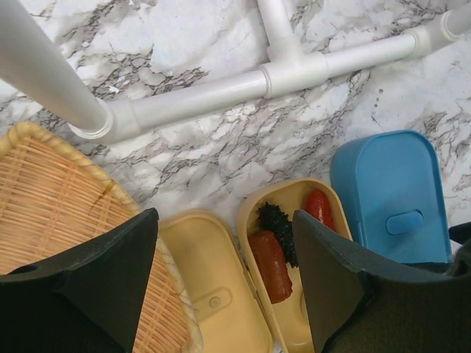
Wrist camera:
Input: How much more must the gripper move forward for its fingers to be level with the brownish-red sausage at (266, 246), in inches? Roughly is fine.
Output: The brownish-red sausage at (266, 246) is 2 in ahead.
Input: Are the gripper fingertips closer than 5 in to the inner lid at (402, 226)? Write 1 for yes and 0 for no.
Output: 0
Input: Align with the brownish-red sausage at (266, 246): left or right?
Output: Going by the photo, right.
